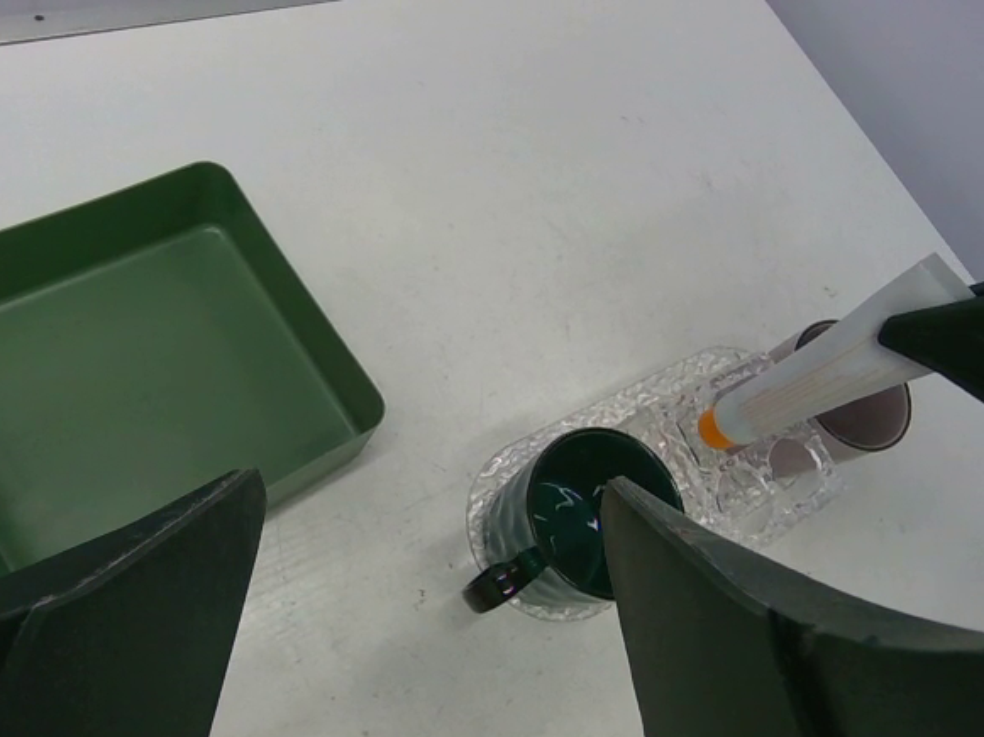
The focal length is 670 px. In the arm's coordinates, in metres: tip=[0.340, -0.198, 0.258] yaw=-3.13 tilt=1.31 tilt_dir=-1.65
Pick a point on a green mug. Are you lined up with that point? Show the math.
Green mug: pixel (529, 568)
Going straight down, the gripper lands at: (315, 613)
Error right in the image ≈ 0.094 m
Error up in the image ≈ 0.017 m
Image right, in the arm's axes = (cos(yaw), sin(yaw)) = (cos(-3.13), sin(-3.13)) = (-1.000, -0.012)
Image up, in the arm's axes = (-sin(yaw), cos(yaw)) = (0.012, -1.000)
Move = error right × image right + error up × image up = 0.094 × (-1.000, -0.012) + 0.017 × (0.012, -1.000) = (-0.094, -0.018) m
New position = tip + move = (0.340, -0.198) + (-0.094, -0.018) = (0.246, -0.216) m
Length of the move = √((-0.094)² + (-0.018)²) = 0.096 m
Lined up (within 0.02 m)? 0.096 ≥ 0.02, so no
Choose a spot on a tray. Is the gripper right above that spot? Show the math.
Tray: pixel (122, 348)
Going straight down, the gripper lands at: (315, 613)
Error right in the image ≈ -0.122 m
Error up in the image ≈ 0.140 m
Image right, in the arm's axes = (cos(yaw), sin(yaw)) = (cos(-3.13), sin(-3.13)) = (-1.000, -0.012)
Image up, in the arm's axes = (-sin(yaw), cos(yaw)) = (0.012, -1.000)
Move = error right × image right + error up × image up = -0.122 × (-1.000, -0.012) + 0.140 × (0.012, -1.000) = (0.124, -0.139) m
New position = tip + move = (0.340, -0.198) + (0.124, -0.139) = (0.464, -0.337) m
Length of the move = √(0.124² + (-0.139)²) = 0.186 m
Lined up (within 0.02 m)? 0.186 ≥ 0.02, so no
